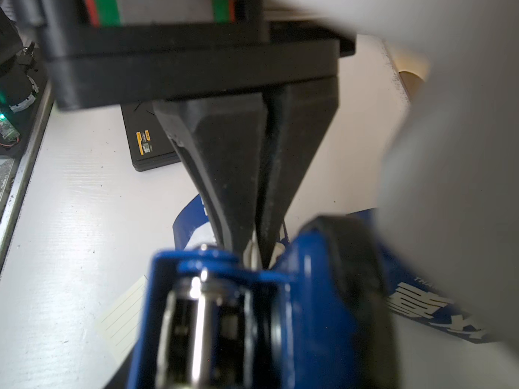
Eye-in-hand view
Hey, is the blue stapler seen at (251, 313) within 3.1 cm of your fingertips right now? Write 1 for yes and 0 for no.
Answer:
0
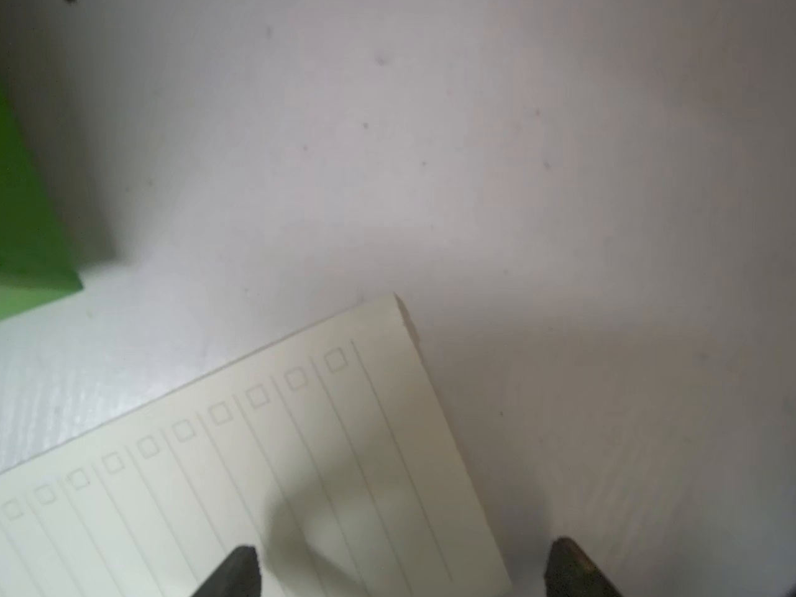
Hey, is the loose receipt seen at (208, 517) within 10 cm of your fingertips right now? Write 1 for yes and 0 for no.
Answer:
1
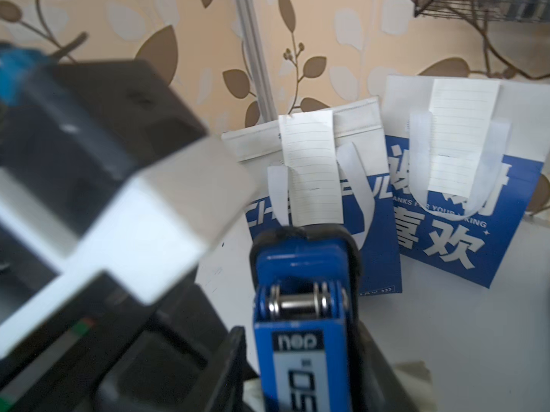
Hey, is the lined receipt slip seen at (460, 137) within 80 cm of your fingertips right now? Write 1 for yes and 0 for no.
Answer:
1
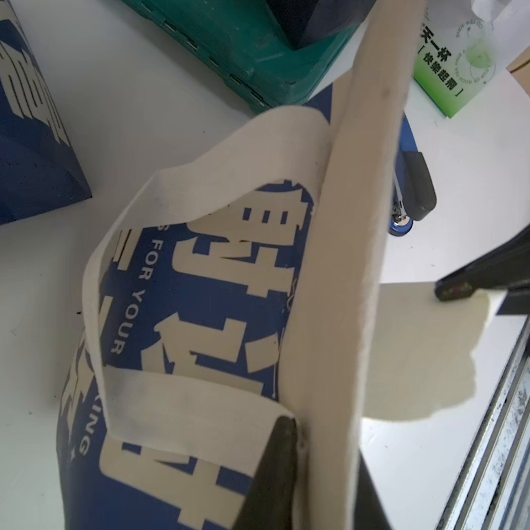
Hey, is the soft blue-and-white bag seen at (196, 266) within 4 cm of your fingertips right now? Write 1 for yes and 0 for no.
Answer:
0
